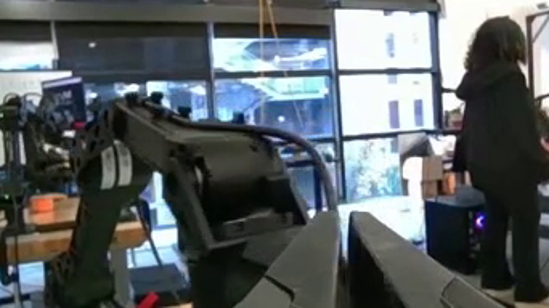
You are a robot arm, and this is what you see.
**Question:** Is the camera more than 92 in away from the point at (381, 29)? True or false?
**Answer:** true

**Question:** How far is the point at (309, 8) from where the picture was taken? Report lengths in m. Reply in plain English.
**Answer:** The point at (309, 8) has a depth from the camera of 5.202 m.

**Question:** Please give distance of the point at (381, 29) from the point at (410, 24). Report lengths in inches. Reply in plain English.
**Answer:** The estimated distance from the point at (410, 24) to the point at (381, 29) is 13.5 in.

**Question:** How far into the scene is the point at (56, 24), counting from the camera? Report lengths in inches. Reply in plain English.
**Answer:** The camera is separated from the point at (56, 24) by 183.7 in.

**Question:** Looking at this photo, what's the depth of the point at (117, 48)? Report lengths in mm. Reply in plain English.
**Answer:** From where the picture was taken, the point at (117, 48) is about 4799 mm away.

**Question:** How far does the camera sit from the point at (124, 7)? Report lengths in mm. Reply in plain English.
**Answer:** The z-distance from the camera to the point at (124, 7) is 4752 mm.

